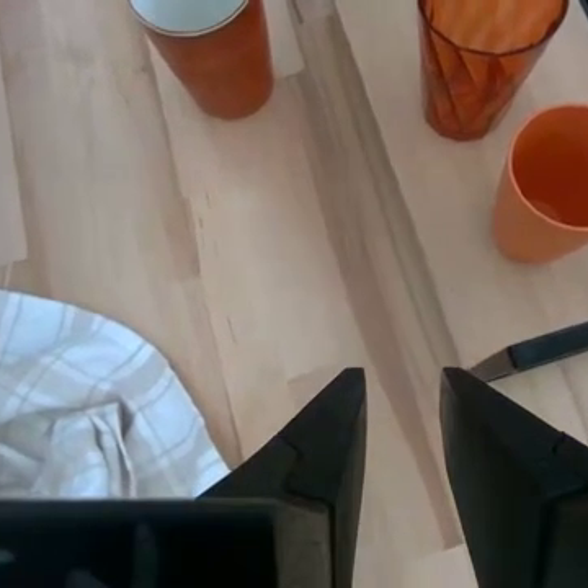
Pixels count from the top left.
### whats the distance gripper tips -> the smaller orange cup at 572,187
Roughly 299 millimetres.

